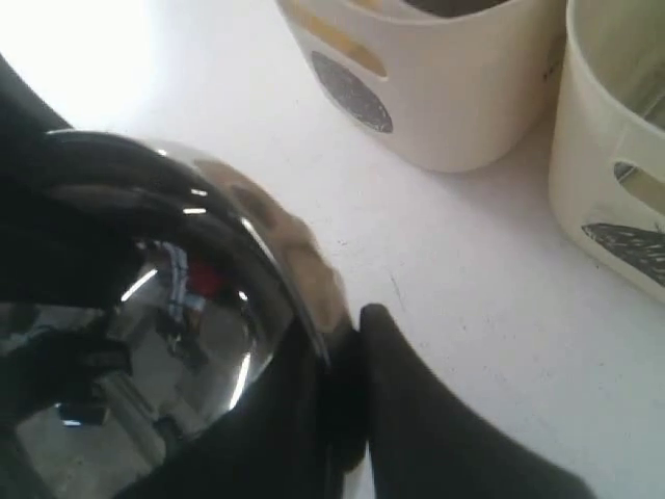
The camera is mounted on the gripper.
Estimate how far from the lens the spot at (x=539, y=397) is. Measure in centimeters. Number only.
28.0

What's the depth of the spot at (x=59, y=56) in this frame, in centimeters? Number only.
50.4

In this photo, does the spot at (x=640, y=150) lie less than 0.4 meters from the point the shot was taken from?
Yes

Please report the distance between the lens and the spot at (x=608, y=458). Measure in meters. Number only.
0.261

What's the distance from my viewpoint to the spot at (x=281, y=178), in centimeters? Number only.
38.2

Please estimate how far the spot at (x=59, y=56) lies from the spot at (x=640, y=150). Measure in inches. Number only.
20.2

